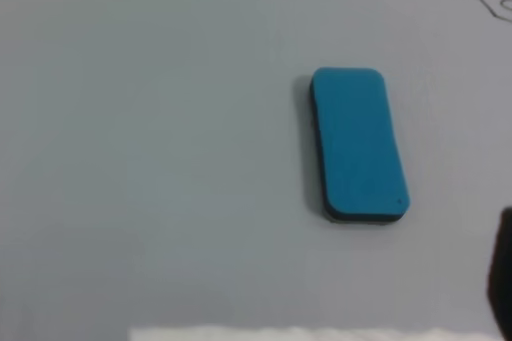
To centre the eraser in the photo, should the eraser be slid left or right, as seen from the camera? Left
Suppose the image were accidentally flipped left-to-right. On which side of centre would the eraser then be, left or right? Left
